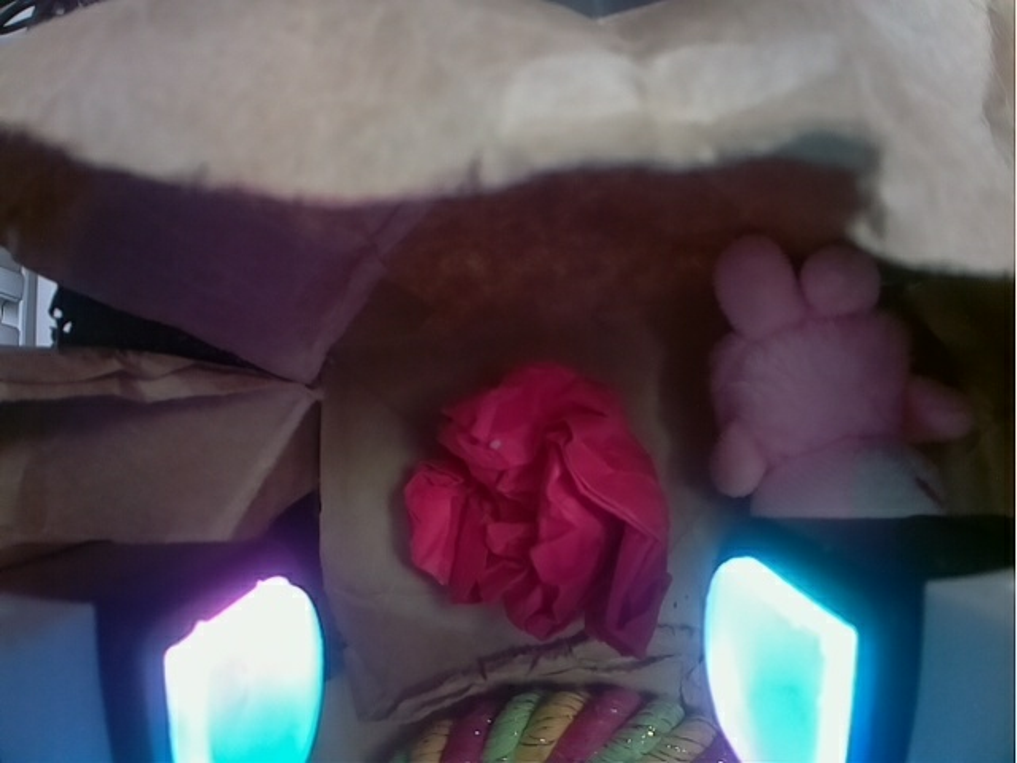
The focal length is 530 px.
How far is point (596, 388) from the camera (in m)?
0.11
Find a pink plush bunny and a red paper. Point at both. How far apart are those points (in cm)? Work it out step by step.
Pink plush bunny: at (820, 404), depth: about 11.6 cm
Red paper: at (552, 525), depth: about 10.0 cm
Gap across the image: about 6.7 cm
Depth gap = 11.6 - 10.0 = 1.6 cm
Straight-line distance = sqrt(gap across the image^2 + depth gap^2) = sqrt(6.7^2 + 1.6^2) = 6.9 cm
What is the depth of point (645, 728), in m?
0.12
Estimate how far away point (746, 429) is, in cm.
12.5
